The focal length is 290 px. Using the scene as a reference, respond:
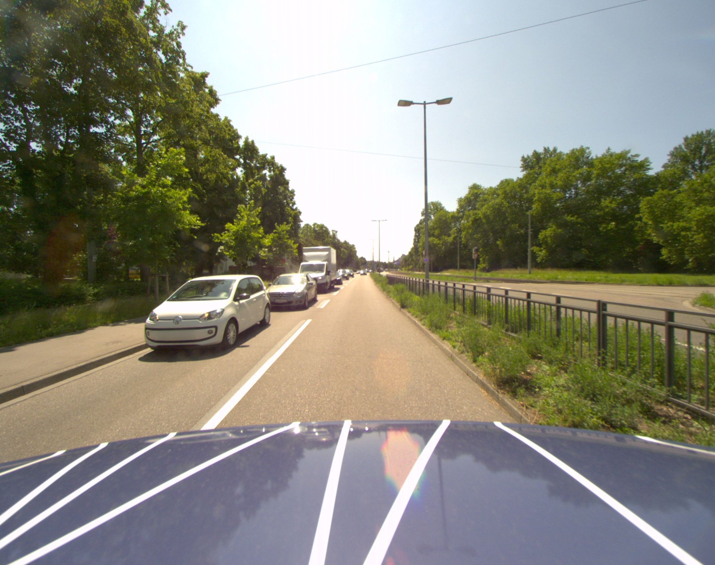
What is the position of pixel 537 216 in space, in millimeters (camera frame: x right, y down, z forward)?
(34837, -12906, 57877)

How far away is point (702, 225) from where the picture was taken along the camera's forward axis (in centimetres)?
3436

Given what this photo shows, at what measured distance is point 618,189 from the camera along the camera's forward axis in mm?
51523

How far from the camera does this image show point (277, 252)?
2668cm

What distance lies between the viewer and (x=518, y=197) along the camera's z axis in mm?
64851

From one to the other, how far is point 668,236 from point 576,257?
15265mm

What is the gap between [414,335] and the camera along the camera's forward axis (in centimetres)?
726

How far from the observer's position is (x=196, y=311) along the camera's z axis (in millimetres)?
5668

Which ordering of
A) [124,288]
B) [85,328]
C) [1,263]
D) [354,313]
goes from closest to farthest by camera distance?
1. [85,328]
2. [354,313]
3. [124,288]
4. [1,263]

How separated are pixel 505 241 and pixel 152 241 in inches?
2500

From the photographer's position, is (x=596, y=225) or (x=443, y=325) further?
(x=596, y=225)

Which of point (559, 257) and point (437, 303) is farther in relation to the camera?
point (559, 257)

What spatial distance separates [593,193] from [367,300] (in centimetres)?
5715

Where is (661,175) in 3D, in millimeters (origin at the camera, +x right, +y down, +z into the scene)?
(51237, -18026, 50658)

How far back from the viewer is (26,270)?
53136 mm

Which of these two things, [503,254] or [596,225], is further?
[503,254]

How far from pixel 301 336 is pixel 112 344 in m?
4.19

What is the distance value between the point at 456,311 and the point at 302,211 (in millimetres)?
37446

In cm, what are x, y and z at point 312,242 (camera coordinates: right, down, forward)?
(-940, -822, 5864)

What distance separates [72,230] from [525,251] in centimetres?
6633

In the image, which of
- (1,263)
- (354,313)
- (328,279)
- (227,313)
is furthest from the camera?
(1,263)

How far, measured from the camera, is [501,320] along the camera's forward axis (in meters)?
6.04

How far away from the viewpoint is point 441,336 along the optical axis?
20.9ft
